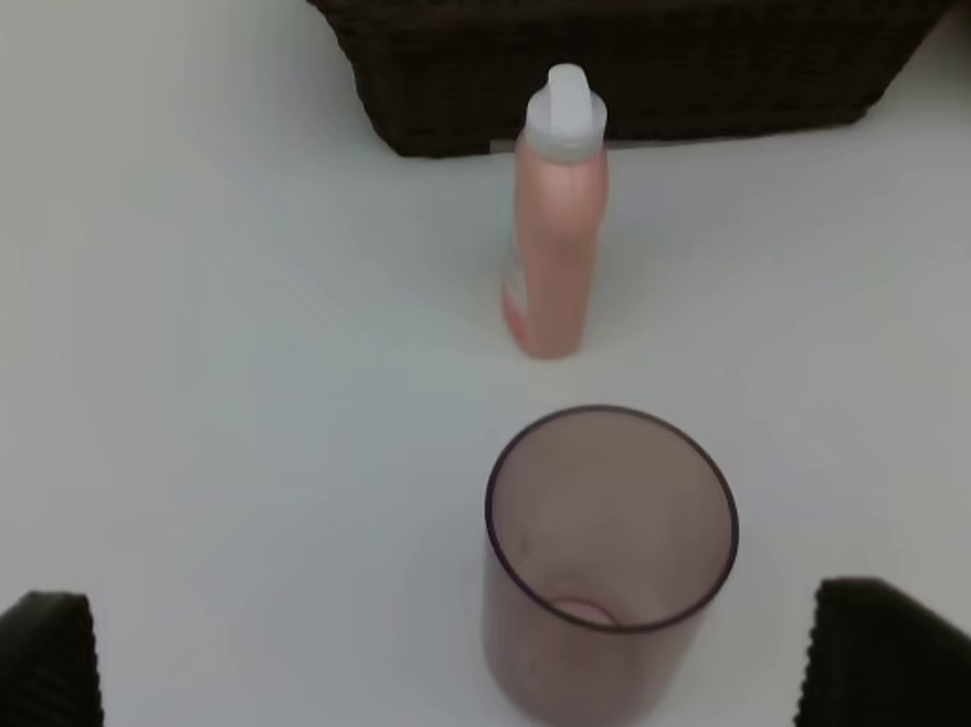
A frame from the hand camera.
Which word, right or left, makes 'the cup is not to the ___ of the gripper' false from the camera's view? Right
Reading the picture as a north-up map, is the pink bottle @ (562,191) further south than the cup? No
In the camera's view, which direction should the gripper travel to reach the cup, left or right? Right
